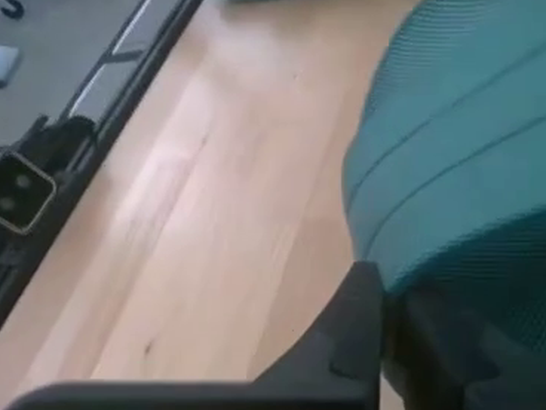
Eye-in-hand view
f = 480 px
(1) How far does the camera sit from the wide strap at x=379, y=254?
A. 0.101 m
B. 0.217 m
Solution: A.
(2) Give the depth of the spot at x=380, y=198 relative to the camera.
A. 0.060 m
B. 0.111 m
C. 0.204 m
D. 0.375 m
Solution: B.
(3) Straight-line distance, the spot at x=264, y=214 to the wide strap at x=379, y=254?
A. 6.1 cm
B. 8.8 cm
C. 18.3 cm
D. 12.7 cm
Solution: C.
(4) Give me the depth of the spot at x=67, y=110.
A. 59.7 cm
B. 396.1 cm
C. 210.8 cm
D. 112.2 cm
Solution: C.
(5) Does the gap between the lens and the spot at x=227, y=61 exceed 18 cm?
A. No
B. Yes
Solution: B.
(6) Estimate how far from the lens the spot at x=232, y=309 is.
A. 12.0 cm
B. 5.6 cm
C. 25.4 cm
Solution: C.
